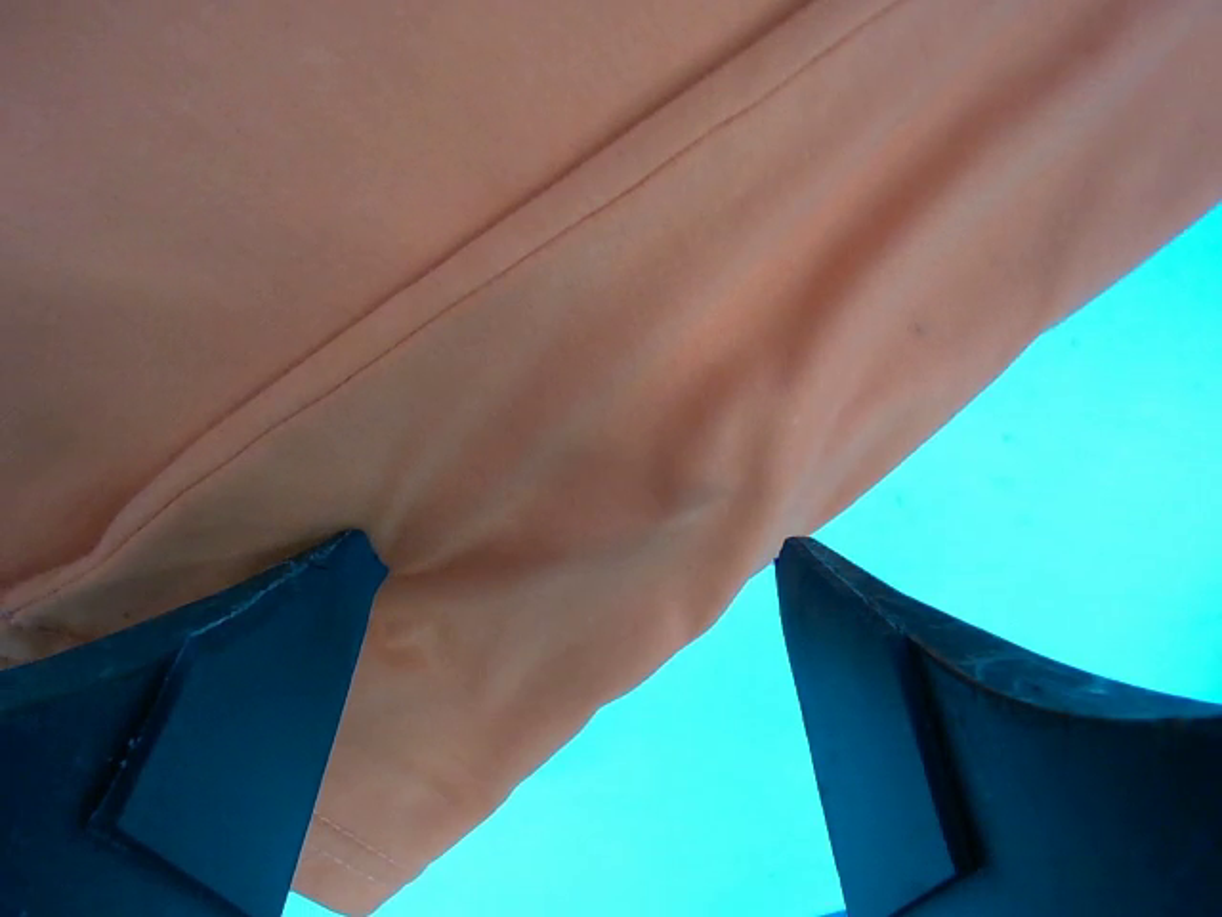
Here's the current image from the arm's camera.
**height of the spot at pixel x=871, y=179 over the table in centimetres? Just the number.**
0.0

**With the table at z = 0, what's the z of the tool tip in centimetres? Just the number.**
1.7

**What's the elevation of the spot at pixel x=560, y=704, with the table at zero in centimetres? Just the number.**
1.6

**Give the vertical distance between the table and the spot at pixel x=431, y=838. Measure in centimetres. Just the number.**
1.5

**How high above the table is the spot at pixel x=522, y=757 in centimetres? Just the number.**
1.5

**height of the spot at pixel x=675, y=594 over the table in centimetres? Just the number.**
1.7

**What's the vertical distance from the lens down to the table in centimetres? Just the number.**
13.1

